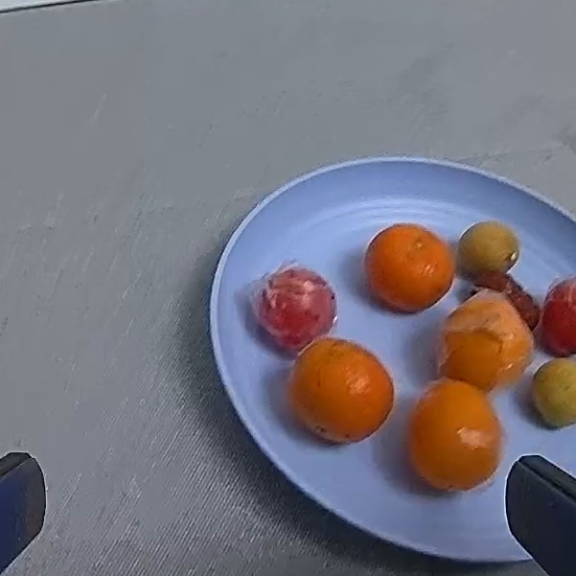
Input: If a label said the blue plate at 319,222 is longer than the small orange fruit at 340,391, would the label be inaccurate?
Output: no
Input: If a lid made to fit the small orange fruit at 340,391 were put over the blue plate at 319,222, would it be too small?
Output: yes
